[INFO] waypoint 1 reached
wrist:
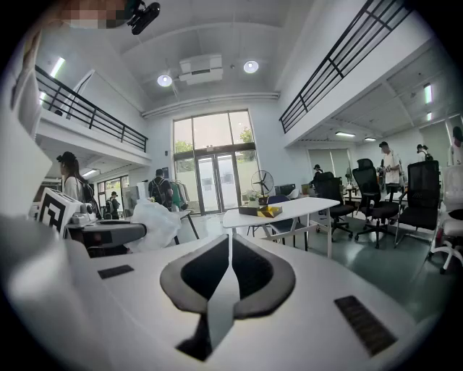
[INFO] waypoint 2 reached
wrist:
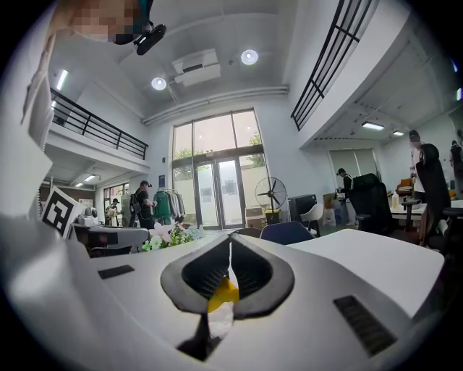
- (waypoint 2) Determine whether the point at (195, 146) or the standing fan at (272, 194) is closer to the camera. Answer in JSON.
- {"result": "standing fan at (272, 194)"}
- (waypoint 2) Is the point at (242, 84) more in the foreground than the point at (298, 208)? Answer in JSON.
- {"result": false}
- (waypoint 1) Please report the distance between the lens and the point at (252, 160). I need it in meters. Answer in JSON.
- {"result_m": 4.41}
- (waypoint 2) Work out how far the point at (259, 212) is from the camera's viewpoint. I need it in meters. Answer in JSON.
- {"result_m": 2.92}
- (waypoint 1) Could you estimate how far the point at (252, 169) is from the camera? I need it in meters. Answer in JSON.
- {"result_m": 4.40}
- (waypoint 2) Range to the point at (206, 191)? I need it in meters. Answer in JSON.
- {"result_m": 3.67}
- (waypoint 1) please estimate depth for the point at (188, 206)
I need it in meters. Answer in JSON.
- {"result_m": 4.24}
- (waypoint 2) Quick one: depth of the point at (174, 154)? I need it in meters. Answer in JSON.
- {"result_m": 4.03}
